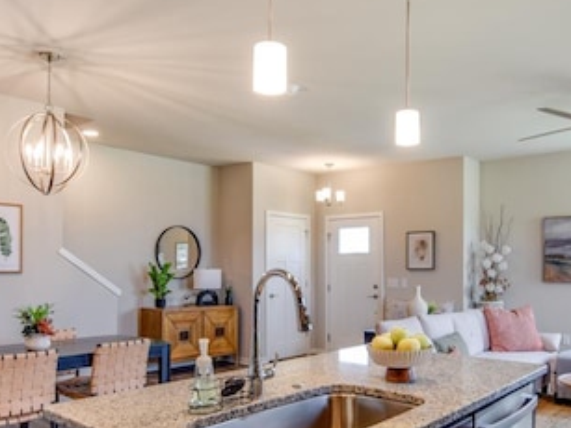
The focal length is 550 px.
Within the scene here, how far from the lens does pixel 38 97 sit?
4.83 m

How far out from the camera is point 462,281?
6701 mm

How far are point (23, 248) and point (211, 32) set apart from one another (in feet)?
8.38

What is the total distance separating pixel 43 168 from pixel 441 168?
4.72m

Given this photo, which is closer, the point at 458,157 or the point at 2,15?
the point at 2,15

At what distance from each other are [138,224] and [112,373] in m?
3.56

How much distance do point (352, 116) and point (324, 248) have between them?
3.27 m

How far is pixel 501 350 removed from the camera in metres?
5.42

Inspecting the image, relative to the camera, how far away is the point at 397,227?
7.38m

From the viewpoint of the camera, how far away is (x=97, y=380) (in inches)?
141

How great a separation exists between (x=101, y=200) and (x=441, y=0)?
4.83 m

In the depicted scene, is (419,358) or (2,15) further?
(2,15)

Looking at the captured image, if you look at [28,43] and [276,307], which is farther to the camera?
[276,307]

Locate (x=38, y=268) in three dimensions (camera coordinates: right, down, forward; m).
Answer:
(-2.09, 0.49, 4.83)

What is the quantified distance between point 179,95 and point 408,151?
3152 mm

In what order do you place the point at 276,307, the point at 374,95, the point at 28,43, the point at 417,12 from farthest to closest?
the point at 276,307 > the point at 374,95 > the point at 28,43 > the point at 417,12

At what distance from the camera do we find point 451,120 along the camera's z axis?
5.23 m

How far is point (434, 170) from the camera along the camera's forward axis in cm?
710

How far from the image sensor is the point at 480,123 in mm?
5333

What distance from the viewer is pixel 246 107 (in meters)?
4.99

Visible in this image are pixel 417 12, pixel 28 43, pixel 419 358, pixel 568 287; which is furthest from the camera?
pixel 568 287

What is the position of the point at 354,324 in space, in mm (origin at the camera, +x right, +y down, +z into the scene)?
(989, 1582, 7667)

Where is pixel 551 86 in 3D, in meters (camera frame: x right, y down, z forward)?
(2.05, -0.97, 4.22)
